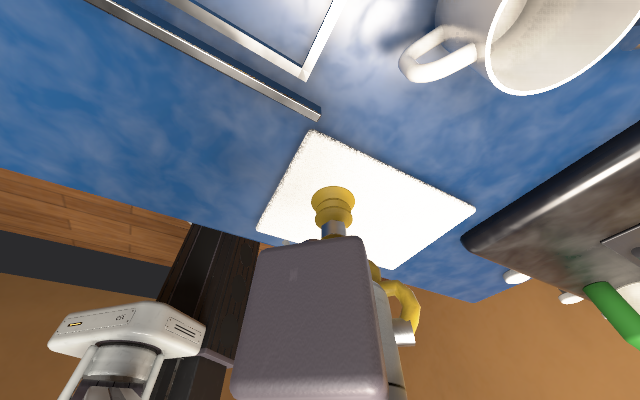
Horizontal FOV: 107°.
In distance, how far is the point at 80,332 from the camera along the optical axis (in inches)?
24.81

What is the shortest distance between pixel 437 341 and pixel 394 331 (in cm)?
197.8

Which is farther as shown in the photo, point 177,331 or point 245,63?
point 177,331

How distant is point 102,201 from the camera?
153.0cm

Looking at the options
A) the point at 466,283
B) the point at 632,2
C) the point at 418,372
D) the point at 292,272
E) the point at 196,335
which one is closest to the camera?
the point at 292,272

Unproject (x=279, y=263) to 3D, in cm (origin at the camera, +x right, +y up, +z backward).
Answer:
(-1.1, -1.7, -6.5)

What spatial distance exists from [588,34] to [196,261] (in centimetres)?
117.9

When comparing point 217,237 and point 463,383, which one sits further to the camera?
point 463,383

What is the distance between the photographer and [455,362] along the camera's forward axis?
4.906 ft

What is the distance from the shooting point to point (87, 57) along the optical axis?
7.80 inches

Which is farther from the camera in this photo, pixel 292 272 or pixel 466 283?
pixel 466 283

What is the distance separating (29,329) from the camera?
196.1 cm

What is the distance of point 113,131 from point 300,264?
288 mm

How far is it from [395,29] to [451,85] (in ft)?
0.25

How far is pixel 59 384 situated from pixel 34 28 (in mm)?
2927

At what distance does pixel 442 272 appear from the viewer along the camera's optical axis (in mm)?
466

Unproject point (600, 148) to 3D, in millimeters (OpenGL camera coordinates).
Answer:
(319, 58, -271)

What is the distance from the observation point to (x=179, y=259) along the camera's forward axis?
3.486 feet

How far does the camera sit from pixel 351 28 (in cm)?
18.9

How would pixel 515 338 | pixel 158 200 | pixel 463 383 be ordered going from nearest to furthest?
1. pixel 158 200
2. pixel 515 338
3. pixel 463 383

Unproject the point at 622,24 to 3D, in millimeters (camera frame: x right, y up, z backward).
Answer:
(157, 91, -124)

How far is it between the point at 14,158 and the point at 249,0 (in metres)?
0.32

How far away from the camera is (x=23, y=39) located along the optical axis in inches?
7.42
